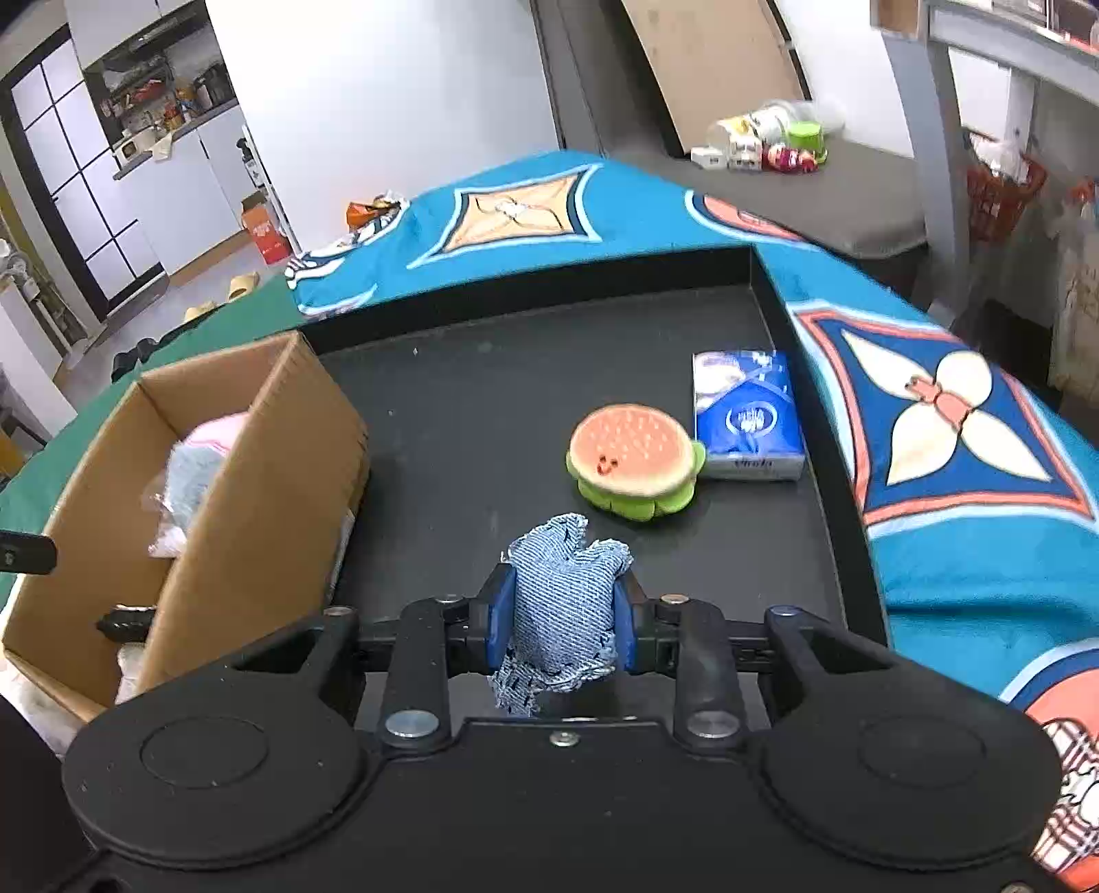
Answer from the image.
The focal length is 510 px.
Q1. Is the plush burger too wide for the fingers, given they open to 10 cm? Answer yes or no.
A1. no

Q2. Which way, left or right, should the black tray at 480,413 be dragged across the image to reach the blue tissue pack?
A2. right

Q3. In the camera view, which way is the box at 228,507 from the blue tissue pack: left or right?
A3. left

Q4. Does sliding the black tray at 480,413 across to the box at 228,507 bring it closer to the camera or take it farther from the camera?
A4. closer

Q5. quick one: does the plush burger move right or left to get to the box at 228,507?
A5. left

